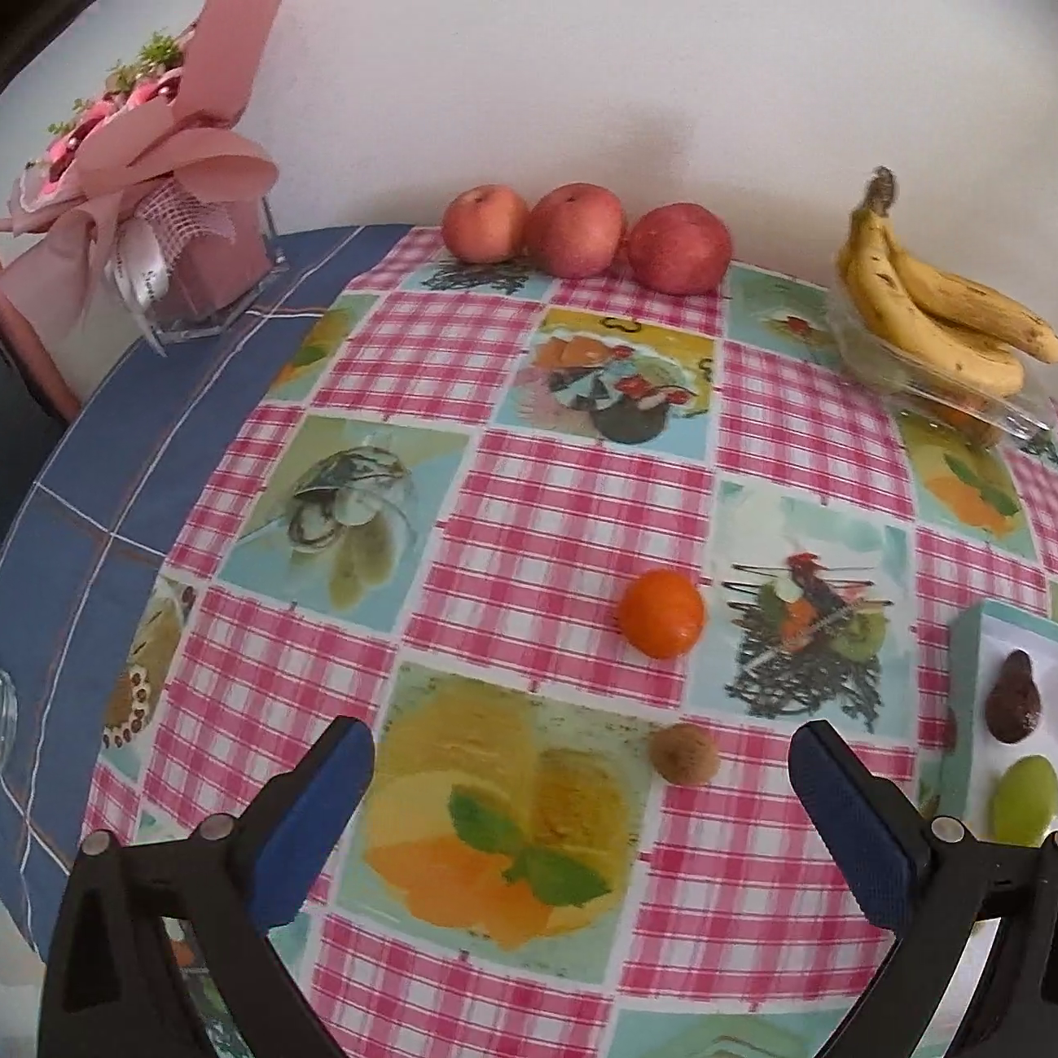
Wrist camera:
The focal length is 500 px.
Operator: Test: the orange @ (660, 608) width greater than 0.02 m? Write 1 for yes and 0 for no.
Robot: 1
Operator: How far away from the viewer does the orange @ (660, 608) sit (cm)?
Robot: Around 18.7 cm.
